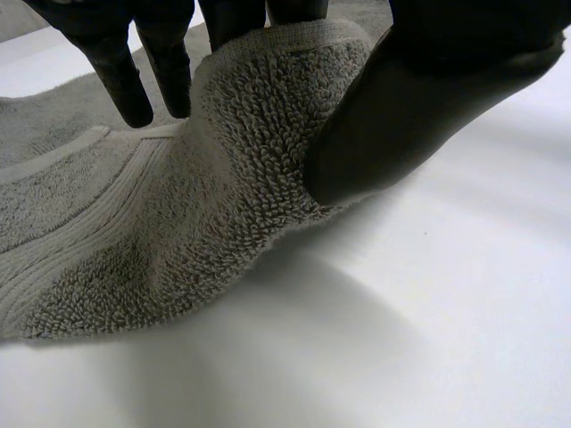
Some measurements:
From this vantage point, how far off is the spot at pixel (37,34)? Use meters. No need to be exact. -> 0.57
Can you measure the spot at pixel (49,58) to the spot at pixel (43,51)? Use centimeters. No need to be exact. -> 5
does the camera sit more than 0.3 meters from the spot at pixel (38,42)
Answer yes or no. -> yes
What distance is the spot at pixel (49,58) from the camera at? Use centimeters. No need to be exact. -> 47
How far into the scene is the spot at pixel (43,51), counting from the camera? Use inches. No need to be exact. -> 20
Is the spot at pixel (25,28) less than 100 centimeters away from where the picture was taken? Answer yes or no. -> yes
